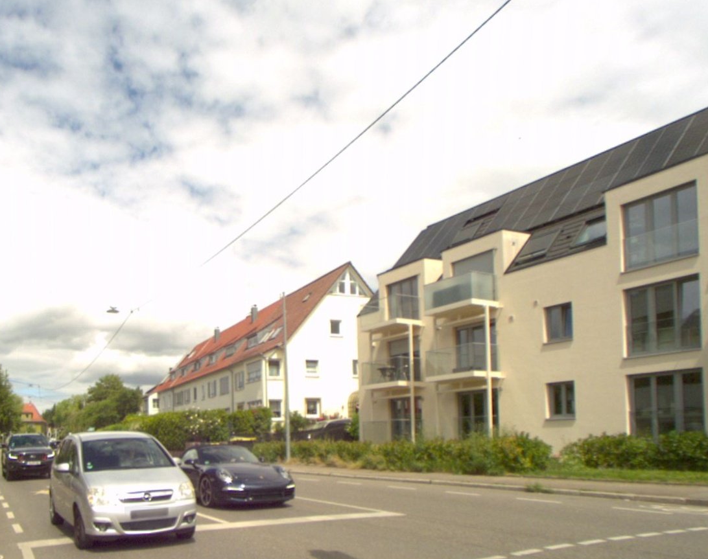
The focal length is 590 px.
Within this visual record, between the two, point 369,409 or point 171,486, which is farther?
point 369,409

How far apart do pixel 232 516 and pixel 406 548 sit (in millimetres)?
4111

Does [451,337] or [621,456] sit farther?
[451,337]

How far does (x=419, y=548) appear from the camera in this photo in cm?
771

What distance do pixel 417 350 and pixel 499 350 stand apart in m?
4.25

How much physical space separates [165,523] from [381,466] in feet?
49.9

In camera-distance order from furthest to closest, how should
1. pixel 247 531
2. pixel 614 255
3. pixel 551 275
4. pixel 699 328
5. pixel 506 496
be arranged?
pixel 551 275
pixel 614 255
pixel 699 328
pixel 506 496
pixel 247 531

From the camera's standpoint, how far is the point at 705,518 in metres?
11.8

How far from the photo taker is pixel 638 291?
22.2m

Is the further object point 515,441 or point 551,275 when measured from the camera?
point 551,275

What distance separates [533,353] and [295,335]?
2157cm

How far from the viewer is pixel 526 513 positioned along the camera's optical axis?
472 inches

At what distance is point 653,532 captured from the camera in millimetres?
9850

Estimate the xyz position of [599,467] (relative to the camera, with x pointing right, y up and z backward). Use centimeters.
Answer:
(743, -596, -2013)

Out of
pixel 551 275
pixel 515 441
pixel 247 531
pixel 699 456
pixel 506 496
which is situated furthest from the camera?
pixel 551 275

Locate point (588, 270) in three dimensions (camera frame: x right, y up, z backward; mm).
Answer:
(7463, -21, -23312)

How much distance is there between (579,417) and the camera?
881 inches

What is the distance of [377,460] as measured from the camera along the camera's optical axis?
22.5 meters

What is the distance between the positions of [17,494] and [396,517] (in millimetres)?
11018

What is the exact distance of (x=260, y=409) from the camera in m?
40.1

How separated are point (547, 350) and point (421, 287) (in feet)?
22.2

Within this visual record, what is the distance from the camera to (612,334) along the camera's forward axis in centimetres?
2226

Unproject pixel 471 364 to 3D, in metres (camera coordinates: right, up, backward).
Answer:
(4.59, -3.61, -26.33)
